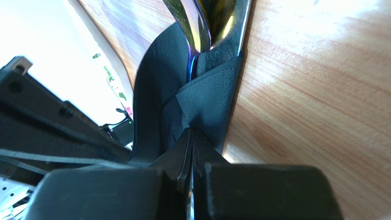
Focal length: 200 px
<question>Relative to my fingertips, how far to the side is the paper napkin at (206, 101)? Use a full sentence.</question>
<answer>Seen from the wrist camera, the paper napkin at (206, 101) is offset from the fingertips by 0.8 cm to the right.</answer>
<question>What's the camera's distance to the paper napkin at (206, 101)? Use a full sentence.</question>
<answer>The distance from the camera to the paper napkin at (206, 101) is 10.7 cm.</answer>
